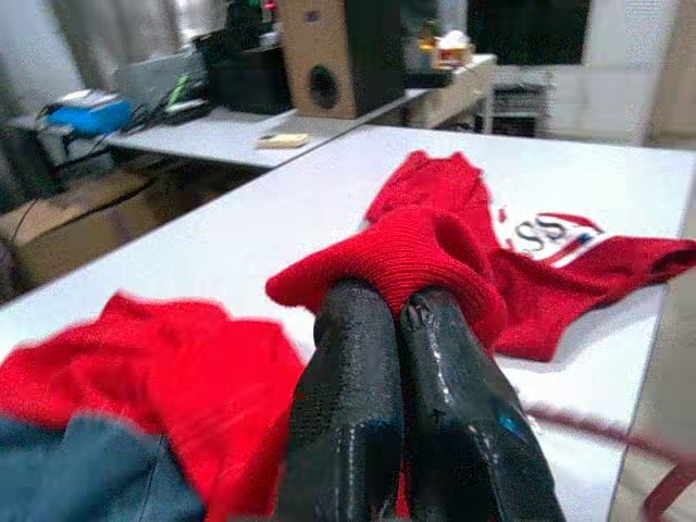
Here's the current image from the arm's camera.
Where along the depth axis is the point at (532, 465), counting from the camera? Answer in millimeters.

approx. 58 millimeters

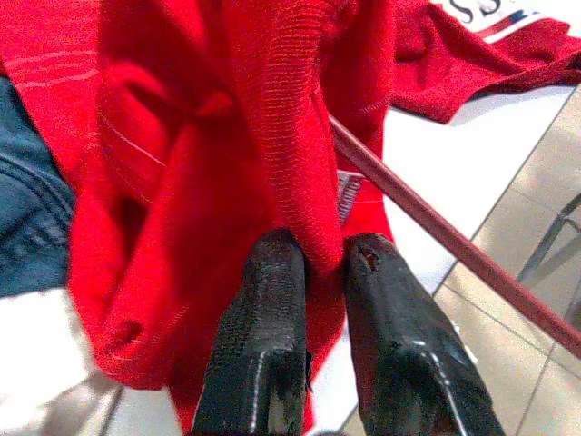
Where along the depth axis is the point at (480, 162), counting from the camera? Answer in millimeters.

approx. 290 millimeters

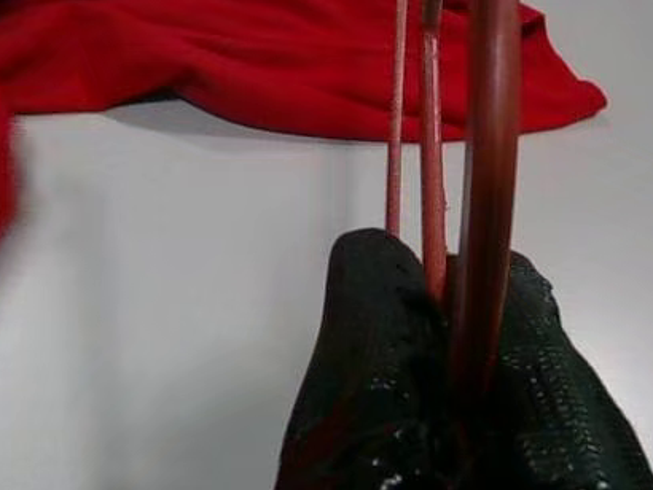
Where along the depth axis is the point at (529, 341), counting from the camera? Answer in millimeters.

approx. 64 millimeters

